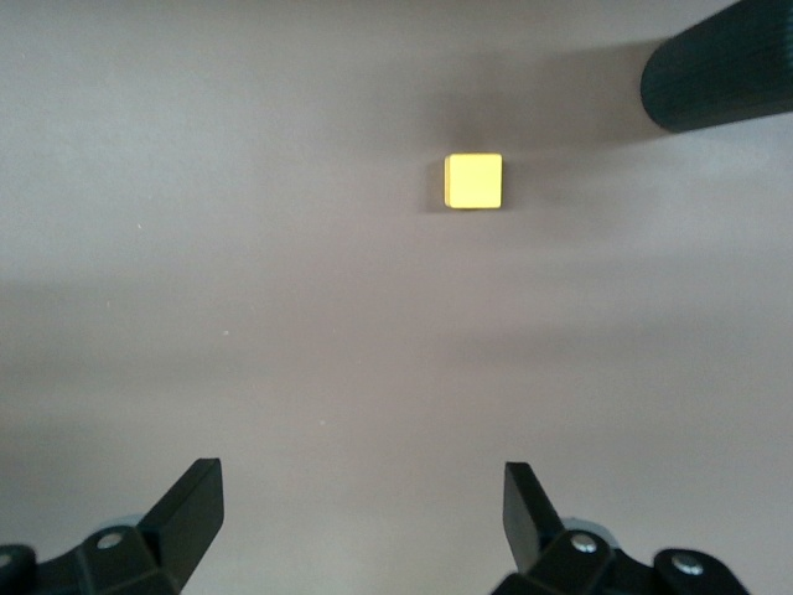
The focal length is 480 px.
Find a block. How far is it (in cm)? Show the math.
Pixel: (475, 181)
Edge pixels: (444, 180), (502, 180)
Apparent span = 502 - 444 = 58 px
Actual span ~ 5.5 cm
Distance from the camera = focal length * actual span / apparent span = 480 * 5.5 / 58 = 45.5 cm
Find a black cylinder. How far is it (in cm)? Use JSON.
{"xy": [720, 82], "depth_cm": 37.5}
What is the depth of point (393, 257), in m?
0.524
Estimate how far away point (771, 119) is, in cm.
50.2
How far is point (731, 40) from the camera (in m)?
0.354
